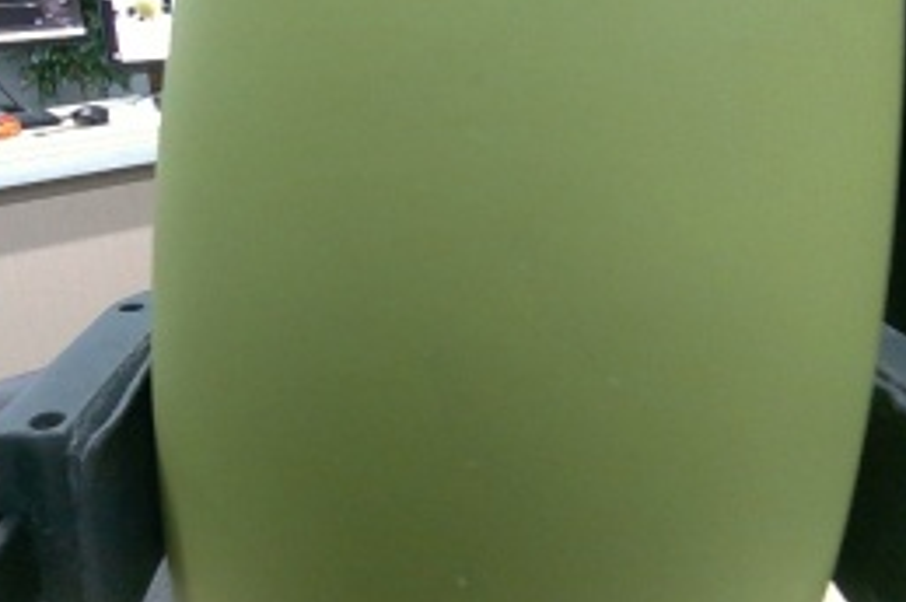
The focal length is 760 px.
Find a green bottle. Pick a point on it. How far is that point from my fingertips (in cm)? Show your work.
Where the fingertips would meet: pixel (473, 320), depth ≈ 11.4 cm
Green bottle: pixel (529, 124), depth ≈ 5.0 cm
Forward = object depth - fingertip depth = 5.0 - 11.4 = -6.4 cm
Right of the fingertips ≈ -0.2 cm
Down from the fingertips ≈ -1.7 cm
Distance = √(forward² + right² + down²) = √((-6.4)² + (-0.2)² + (-1.7)²) = 6.6 cm
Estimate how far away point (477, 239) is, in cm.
5.1
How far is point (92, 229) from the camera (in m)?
1.389
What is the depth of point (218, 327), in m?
0.061
